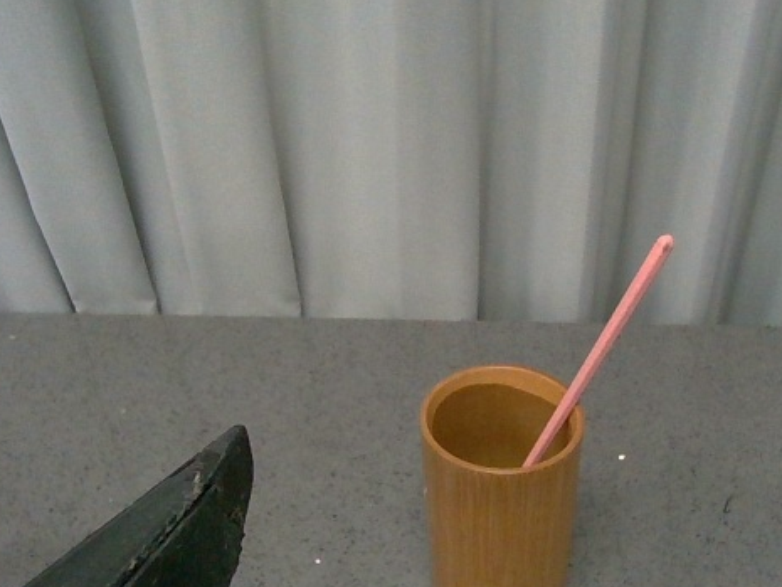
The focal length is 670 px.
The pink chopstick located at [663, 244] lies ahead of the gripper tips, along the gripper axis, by 7.2 in.
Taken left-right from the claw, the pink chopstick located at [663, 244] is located 3.1 in to the right.
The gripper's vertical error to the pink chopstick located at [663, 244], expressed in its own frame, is 2.2 in down.
